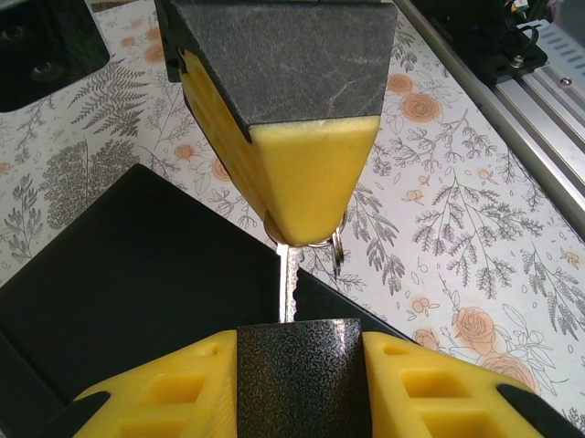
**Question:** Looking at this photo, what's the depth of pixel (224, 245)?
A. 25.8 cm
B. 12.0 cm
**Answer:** B

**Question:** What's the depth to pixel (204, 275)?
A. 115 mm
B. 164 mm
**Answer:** A

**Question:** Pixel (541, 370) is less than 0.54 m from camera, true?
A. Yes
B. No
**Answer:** A

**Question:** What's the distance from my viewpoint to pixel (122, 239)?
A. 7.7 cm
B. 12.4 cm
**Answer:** B

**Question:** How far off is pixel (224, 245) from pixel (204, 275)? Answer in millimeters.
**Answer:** 12 mm.

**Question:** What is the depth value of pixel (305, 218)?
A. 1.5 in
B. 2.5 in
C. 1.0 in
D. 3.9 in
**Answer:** D

